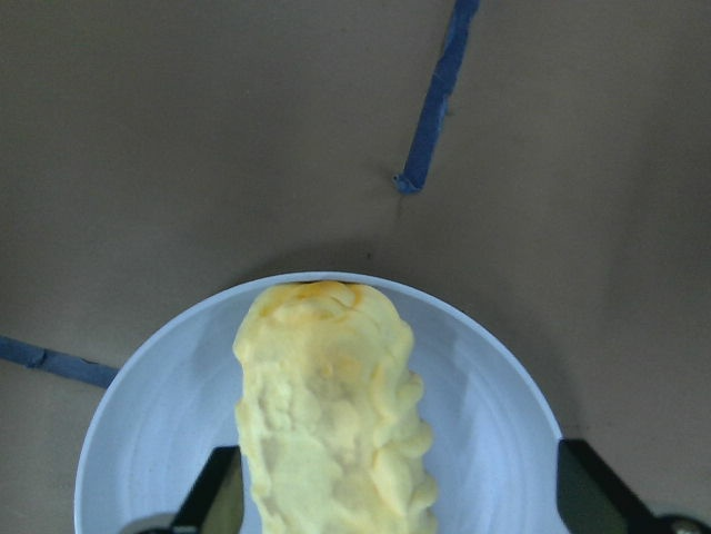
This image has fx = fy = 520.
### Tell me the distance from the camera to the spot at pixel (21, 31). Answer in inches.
8.9 in

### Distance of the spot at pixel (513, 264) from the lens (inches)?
8.8 in

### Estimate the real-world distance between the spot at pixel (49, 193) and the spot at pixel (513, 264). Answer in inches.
8.2 in

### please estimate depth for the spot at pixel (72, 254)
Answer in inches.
9.1 in

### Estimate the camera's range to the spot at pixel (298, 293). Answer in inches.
7.4 in

